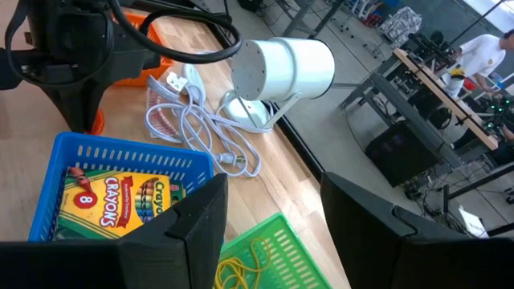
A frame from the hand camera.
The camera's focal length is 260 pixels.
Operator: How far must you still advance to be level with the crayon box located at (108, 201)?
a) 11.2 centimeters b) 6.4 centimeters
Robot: a
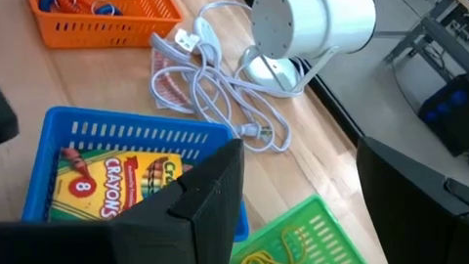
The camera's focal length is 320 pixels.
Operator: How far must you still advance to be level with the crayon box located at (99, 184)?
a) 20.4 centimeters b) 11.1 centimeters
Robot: b
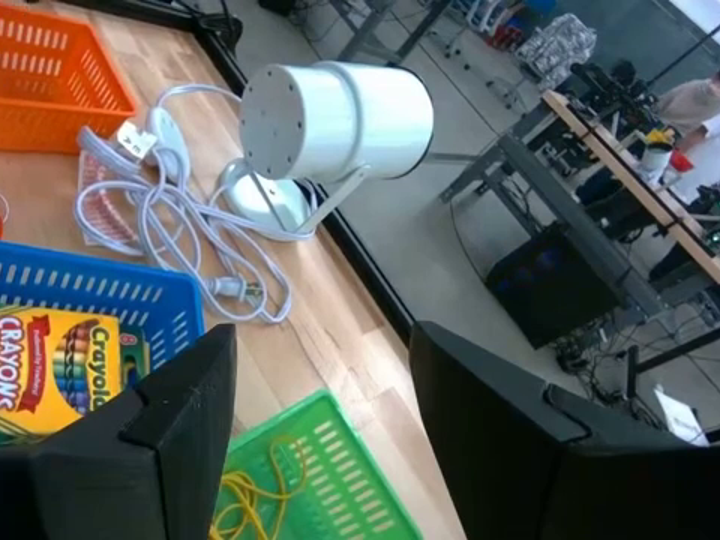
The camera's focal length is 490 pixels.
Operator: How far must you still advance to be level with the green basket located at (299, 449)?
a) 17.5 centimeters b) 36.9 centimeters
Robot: a
